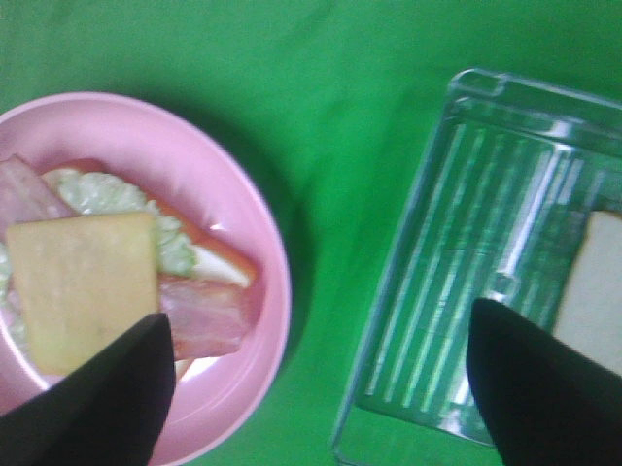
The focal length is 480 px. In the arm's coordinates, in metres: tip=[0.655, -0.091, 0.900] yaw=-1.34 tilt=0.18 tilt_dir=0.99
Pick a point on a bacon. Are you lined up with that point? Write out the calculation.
Bacon: pixel (26, 199)
Going straight down, the gripper lands at: (340, 206)
Gap right in the picture ≈ -0.163 m
Gap up in the picture ≈ 0.005 m
Picture right, in the arm's axes = (cos(yaw), sin(yaw)) = (cos(-1.34), sin(-1.34)) = (0.229, -0.973)
Picture up, in the arm's axes = (-sin(yaw), cos(yaw)) = (0.973, 0.229)
Move = gap right × picture right + gap up × picture up = -0.163 × (0.229, -0.973) + 0.005 × (0.973, 0.229) = (-0.032, 0.160) m
Target = tip + move = (0.655, -0.091) + (-0.032, 0.160) = (0.623, 0.069) m
Distance to move = √((-0.032)² + 0.160²) = 0.163 m
Lined up (within 0.02 m)? 0.163 ≥ 0.02, so no
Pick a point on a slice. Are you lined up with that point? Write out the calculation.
Slice: pixel (85, 274)
Going straight down, the gripper lands at: (340, 206)
Gap right in the picture ≈ -0.133 m
Gap up in the picture ≈ -0.033 m
Picture right, in the arm's axes = (cos(yaw), sin(yaw)) = (cos(-1.34), sin(-1.34)) = (0.229, -0.973)
Picture up, in the arm's axes = (-sin(yaw), cos(yaw)) = (0.973, 0.229)
Move = gap right × picture right + gap up × picture up = -0.133 × (0.229, -0.973) + (-0.033) × (0.973, 0.229) = (-0.063, 0.122) m
Target = tip + move = (0.655, -0.091) + (-0.063, 0.122) = (0.592, 0.031) m
Distance to move = √((-0.063)² + 0.122²) = 0.137 m
Lined up (within 0.02 m)? 0.137 ≥ 0.02, so no
